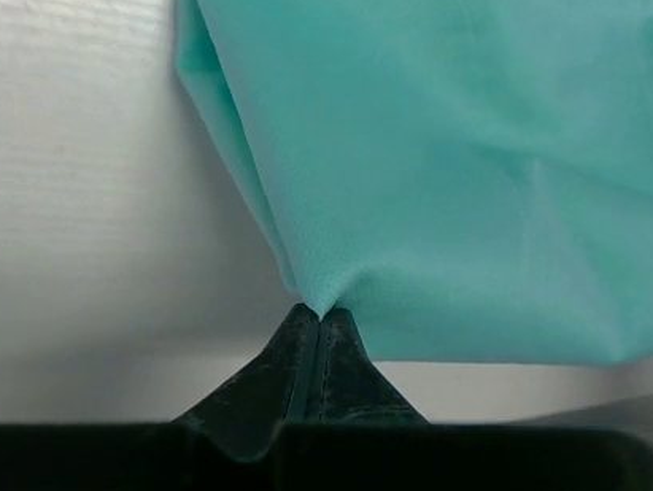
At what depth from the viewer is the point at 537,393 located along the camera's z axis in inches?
13.14

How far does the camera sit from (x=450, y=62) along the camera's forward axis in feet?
0.835

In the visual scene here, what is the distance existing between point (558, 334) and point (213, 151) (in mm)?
137

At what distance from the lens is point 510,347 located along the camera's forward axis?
18.5cm

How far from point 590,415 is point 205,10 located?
0.302m

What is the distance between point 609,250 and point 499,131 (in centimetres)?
6.6

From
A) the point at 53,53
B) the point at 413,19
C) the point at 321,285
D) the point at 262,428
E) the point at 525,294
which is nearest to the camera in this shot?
the point at 262,428

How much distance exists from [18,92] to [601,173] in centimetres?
23.1

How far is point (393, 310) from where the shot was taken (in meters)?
0.160

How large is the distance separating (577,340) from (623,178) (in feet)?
0.360

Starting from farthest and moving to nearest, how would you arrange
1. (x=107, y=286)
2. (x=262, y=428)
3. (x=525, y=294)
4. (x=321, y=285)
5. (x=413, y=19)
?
(x=413, y=19) > (x=107, y=286) > (x=525, y=294) > (x=321, y=285) > (x=262, y=428)

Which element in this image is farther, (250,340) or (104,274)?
(250,340)

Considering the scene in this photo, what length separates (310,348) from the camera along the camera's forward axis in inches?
4.47

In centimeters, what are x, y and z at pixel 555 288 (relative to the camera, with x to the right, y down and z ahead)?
(7.3, 1.4, 19.6)

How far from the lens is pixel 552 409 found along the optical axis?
34.1cm

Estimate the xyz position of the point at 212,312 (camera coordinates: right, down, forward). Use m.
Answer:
(-0.045, 0.026, 0.246)

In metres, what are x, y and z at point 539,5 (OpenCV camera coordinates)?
(0.093, -0.105, 0.269)

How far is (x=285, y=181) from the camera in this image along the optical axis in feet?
0.602

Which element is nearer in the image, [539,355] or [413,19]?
[539,355]

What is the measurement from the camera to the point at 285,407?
8.7 cm

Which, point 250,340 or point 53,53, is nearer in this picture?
point 53,53

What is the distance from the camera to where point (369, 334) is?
16.1 centimetres

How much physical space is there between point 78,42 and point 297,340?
147 millimetres
